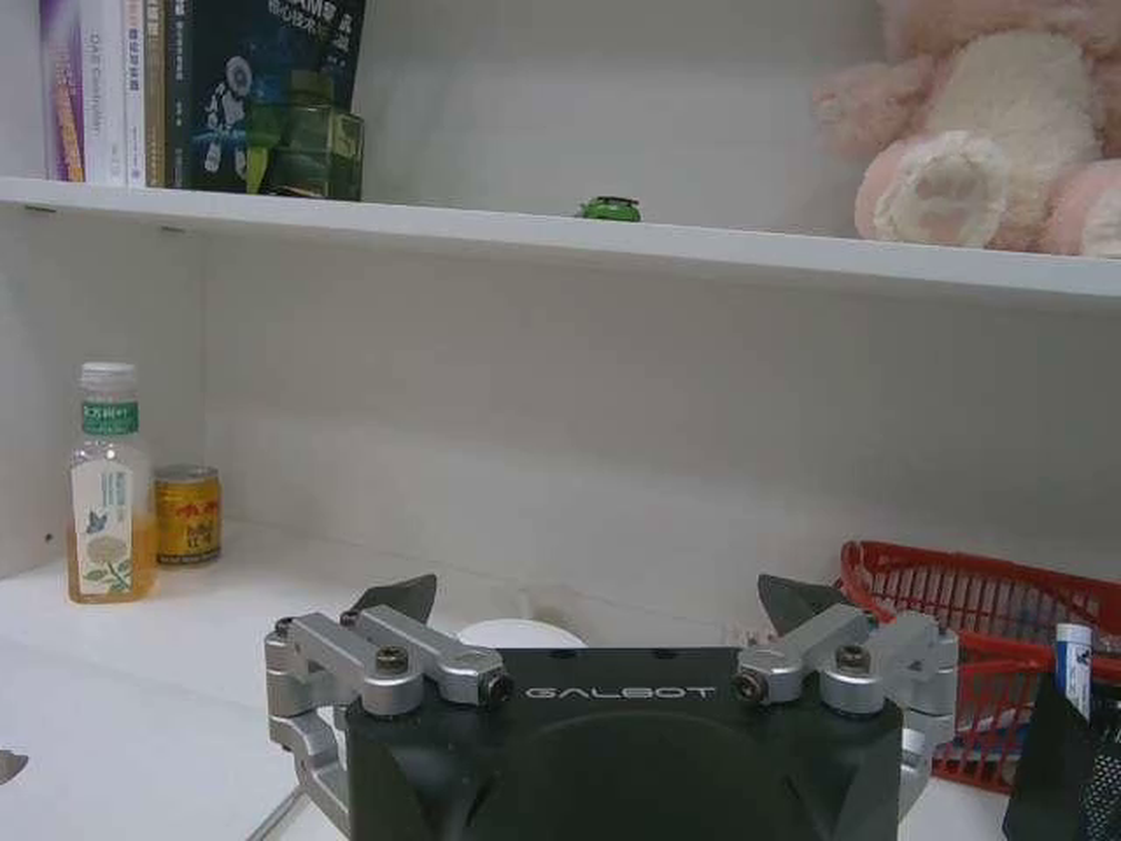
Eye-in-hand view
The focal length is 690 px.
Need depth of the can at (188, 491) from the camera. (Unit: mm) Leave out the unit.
659
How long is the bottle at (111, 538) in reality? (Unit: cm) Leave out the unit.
20.6
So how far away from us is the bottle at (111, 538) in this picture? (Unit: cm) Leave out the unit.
58.0
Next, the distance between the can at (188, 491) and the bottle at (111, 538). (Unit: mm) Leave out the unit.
88
